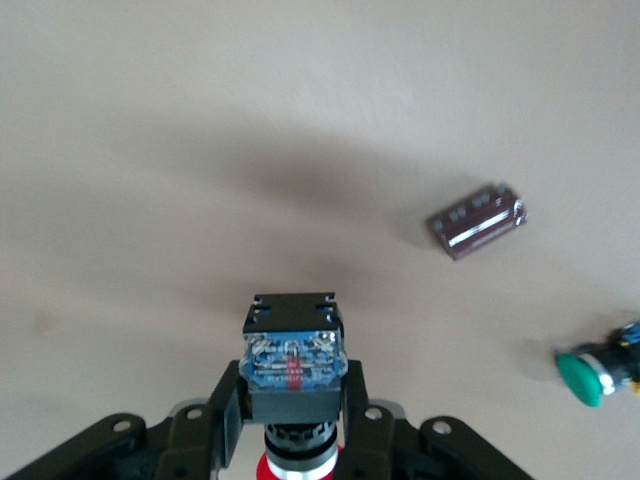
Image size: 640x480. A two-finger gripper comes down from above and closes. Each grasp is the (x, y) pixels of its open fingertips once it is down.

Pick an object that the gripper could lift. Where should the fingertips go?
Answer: [[456, 184], [490, 251]]

